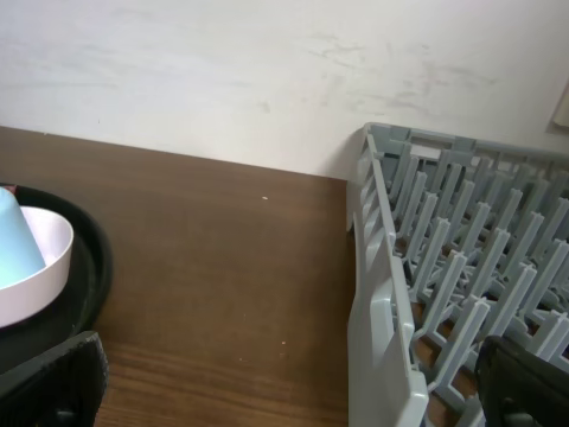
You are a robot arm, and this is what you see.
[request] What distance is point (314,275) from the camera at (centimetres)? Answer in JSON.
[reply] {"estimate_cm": 40.0}
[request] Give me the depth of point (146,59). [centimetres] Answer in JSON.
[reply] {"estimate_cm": 56.2}
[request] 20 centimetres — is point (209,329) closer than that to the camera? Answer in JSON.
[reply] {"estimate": false}
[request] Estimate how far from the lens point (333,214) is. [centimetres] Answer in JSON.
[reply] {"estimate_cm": 52.0}
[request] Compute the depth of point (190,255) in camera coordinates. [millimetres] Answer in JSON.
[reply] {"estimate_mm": 403}
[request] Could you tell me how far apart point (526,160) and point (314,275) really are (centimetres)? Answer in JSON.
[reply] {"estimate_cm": 37.9}
